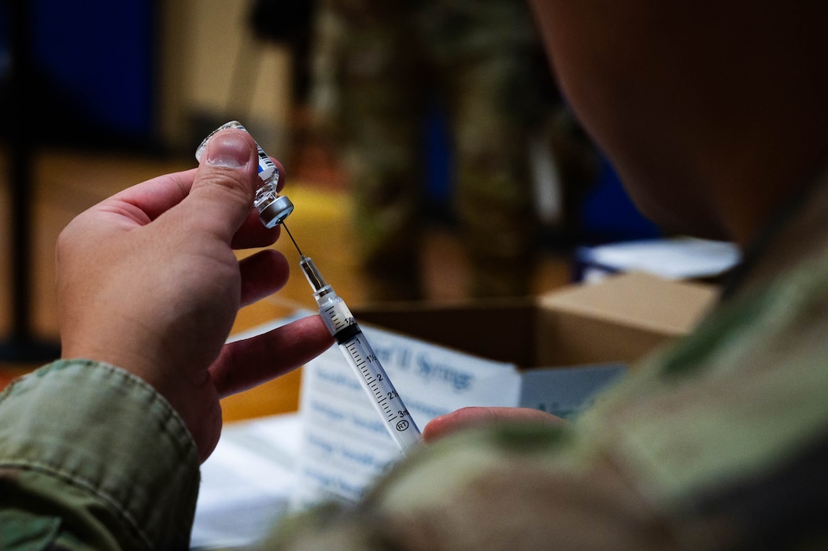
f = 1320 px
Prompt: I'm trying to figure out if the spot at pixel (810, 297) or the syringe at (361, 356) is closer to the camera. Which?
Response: The spot at pixel (810, 297).

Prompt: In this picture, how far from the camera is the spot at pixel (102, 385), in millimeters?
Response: Approx. 433 millimeters.

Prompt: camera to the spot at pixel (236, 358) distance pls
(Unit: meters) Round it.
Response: Approx. 0.54 meters.

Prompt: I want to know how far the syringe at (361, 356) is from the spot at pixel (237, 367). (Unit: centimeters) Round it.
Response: Approx. 5 centimeters.

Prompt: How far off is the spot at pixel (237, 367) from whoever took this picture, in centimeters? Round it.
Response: Approx. 54 centimeters.

